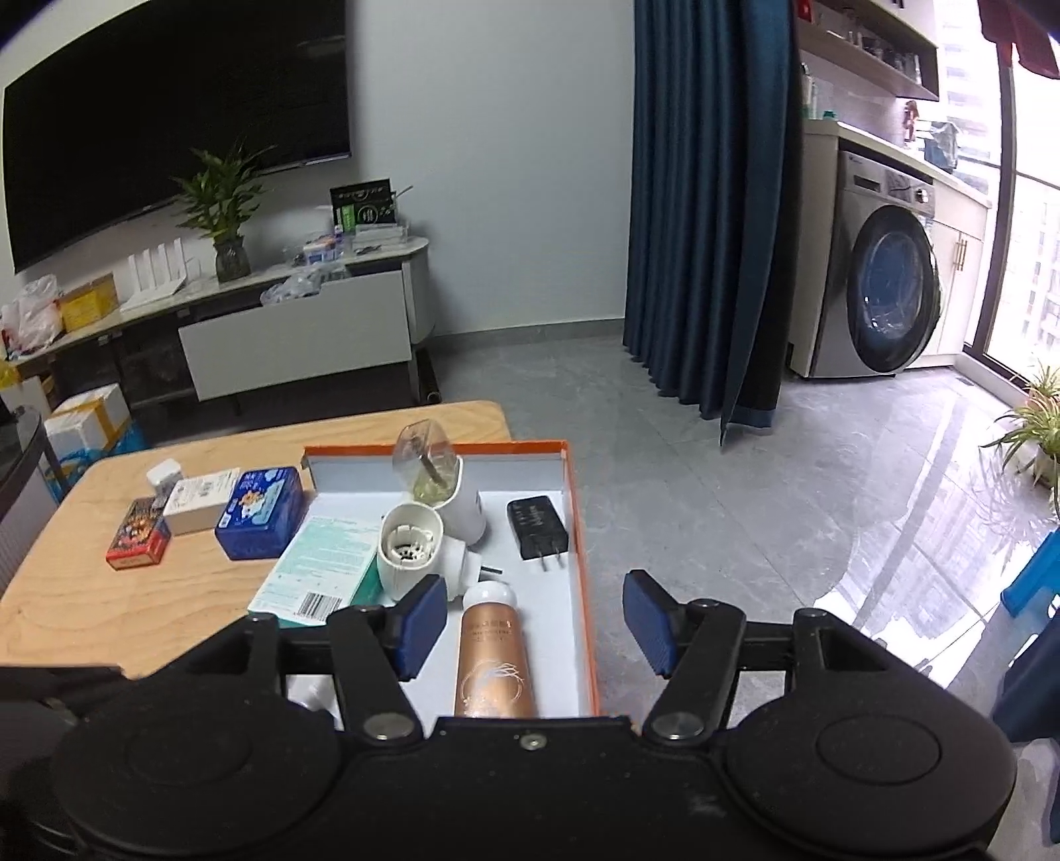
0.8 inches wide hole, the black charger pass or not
nope

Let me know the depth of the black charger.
13.9 inches

